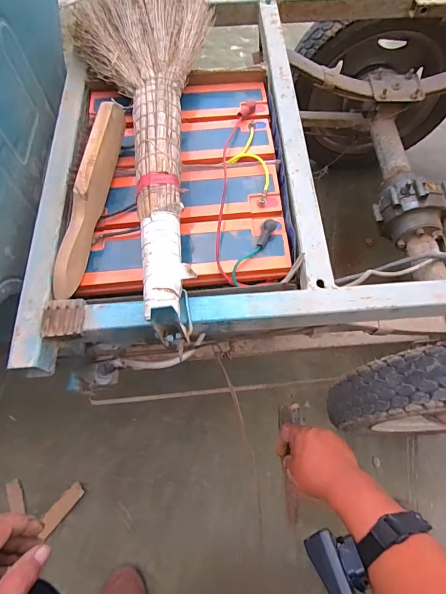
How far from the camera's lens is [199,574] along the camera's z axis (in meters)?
0.675

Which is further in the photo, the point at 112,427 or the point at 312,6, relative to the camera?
the point at 112,427

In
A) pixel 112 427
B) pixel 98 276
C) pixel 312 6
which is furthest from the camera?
pixel 112 427

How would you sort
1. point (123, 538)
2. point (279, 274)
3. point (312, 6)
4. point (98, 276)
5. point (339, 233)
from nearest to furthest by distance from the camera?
point (279, 274), point (98, 276), point (312, 6), point (123, 538), point (339, 233)

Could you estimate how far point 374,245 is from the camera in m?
0.923

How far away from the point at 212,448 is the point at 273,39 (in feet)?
2.467

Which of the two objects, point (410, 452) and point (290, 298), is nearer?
point (290, 298)

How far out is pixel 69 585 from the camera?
0.667m

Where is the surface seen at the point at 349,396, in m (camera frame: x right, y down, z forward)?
(0.184, 0.144, 0.522)

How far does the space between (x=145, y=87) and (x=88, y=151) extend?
0.388 ft

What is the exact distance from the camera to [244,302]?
38.8cm

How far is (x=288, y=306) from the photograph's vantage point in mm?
381

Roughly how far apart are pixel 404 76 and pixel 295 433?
77.7 centimetres

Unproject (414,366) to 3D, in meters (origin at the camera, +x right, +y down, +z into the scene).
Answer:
(0.236, 0.086, 0.441)

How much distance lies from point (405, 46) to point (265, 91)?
0.483 m

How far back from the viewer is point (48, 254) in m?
0.420

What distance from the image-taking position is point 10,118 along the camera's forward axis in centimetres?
48.3

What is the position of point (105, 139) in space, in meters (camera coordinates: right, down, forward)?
(-0.141, -0.189, 0.451)

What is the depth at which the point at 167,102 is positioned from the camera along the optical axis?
0.456 metres

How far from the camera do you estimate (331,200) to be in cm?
103.2

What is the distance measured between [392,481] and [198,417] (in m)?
0.417

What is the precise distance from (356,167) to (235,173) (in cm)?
72.3

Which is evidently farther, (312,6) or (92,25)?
(312,6)
